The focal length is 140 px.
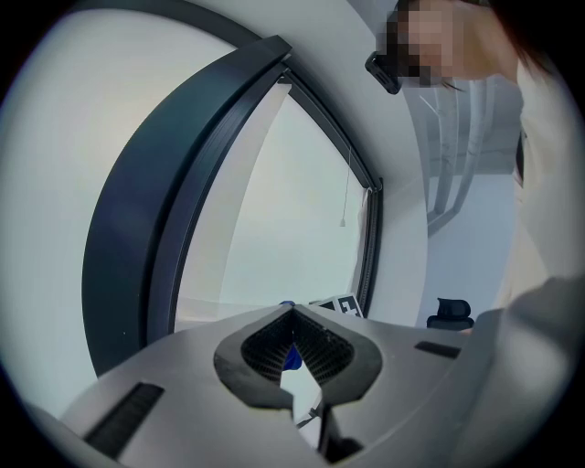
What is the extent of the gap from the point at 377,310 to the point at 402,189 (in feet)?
2.36

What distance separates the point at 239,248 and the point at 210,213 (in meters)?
0.10

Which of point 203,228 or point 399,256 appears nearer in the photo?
point 203,228

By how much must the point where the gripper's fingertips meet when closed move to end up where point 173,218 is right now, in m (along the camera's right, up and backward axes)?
(-0.161, 0.075, -0.036)

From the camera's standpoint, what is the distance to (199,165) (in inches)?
6.49

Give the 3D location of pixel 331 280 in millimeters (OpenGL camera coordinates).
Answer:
(165, -190, -545)

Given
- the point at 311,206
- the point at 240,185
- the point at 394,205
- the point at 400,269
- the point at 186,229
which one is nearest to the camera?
the point at 186,229

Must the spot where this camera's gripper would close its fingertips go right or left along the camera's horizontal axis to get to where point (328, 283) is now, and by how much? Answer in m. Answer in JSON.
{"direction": "right", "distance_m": 0.142}

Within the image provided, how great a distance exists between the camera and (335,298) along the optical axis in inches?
8.59

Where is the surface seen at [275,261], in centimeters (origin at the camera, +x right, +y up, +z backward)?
(-4.3, -7.3, -36.3)

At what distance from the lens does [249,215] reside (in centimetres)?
31.0

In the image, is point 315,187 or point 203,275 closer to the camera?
point 203,275

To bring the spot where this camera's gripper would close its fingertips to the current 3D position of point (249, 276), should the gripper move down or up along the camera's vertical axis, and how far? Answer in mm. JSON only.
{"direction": "down", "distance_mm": 46}

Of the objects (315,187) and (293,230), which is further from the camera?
(315,187)

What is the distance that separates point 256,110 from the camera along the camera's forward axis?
0.30 m

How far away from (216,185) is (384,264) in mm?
823

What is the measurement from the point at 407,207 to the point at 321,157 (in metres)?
0.59

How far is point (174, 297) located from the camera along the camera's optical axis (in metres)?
0.16

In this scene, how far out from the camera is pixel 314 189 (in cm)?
46.9

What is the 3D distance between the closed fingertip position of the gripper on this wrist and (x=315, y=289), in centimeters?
40.5

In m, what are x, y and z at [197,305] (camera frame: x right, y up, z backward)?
(-0.188, -0.143, -0.228)

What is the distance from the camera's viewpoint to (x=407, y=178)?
678 mm

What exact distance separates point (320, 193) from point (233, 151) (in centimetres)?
32.5

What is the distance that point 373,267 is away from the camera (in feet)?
2.25

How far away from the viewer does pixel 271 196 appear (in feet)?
1.15

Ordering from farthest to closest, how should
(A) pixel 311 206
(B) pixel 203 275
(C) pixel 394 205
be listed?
(C) pixel 394 205, (A) pixel 311 206, (B) pixel 203 275

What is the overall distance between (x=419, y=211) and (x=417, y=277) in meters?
0.36
